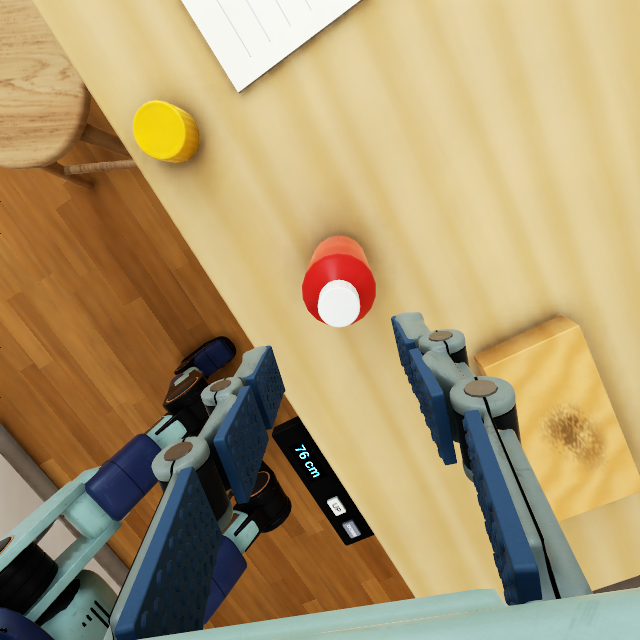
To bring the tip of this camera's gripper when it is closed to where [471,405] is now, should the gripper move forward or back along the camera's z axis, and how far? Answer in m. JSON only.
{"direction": "back", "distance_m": 0.068}

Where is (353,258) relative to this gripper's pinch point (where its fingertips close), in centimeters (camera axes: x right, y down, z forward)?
(1.7, -6.7, 12.4)

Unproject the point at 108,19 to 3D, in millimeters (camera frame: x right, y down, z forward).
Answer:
(-191, -271, 368)

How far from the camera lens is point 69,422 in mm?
1395

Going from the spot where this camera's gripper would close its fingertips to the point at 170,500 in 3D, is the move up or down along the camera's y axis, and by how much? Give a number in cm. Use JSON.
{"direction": "down", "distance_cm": 2.1}

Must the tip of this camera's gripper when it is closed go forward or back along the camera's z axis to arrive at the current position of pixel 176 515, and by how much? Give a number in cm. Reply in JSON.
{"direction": "back", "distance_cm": 7.6}

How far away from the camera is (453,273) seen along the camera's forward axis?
0.423 metres

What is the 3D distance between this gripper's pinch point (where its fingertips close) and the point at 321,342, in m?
0.284

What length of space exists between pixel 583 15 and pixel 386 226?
23.9 cm

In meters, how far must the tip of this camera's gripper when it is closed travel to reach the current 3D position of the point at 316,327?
0.279

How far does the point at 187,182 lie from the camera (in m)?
0.407

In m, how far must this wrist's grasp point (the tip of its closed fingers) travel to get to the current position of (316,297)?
0.125

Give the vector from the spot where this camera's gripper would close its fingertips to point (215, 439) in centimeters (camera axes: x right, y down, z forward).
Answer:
(-3.7, 1.3, -4.9)

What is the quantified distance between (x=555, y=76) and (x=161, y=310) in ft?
3.769

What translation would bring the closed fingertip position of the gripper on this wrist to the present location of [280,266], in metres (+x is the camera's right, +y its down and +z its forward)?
(-0.048, -0.079, 0.260)

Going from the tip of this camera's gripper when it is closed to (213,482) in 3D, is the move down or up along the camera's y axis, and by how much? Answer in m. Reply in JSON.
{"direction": "down", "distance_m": 0.024}

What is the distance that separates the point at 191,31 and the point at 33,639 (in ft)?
2.365

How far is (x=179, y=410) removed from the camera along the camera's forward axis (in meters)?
0.789

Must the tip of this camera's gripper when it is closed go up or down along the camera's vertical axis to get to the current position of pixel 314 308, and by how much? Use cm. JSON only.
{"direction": "up", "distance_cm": 3.1}

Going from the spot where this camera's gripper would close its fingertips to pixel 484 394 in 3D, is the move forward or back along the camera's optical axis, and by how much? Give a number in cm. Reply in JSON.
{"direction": "back", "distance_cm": 6.6}
